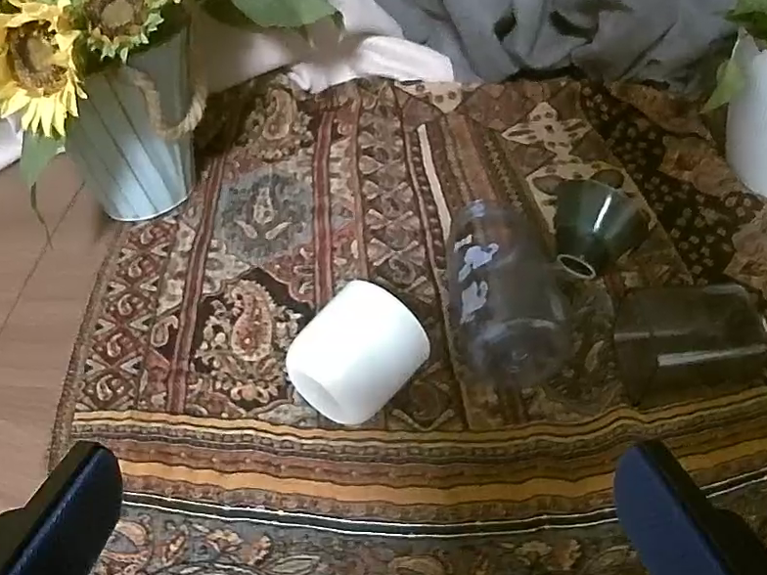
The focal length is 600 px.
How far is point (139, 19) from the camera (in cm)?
34.3
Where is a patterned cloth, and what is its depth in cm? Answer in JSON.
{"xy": [376, 551], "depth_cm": 30.2}
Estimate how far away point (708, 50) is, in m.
0.48
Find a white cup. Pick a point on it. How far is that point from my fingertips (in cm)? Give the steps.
Where the fingertips would meet: at (365, 433), depth ~ 13.1 cm
White cup: at (358, 352), depth ~ 34.6 cm
Forward = object depth - fingertip depth = 34.6 - 13.1 = 21.5 cm
Right of the fingertips ~ -0.5 cm
Down from the fingertips ~ 0.9 cm
Total distance = sqrt(forward**2 + right**2 + down**2) = sqrt(21.5**2 + (-0.5)**2 + 0.9**2) = 21.5 cm
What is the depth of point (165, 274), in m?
0.47
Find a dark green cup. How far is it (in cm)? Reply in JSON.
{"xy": [601, 215], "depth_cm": 43.2}
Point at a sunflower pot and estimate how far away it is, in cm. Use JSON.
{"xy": [136, 140], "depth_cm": 46.1}
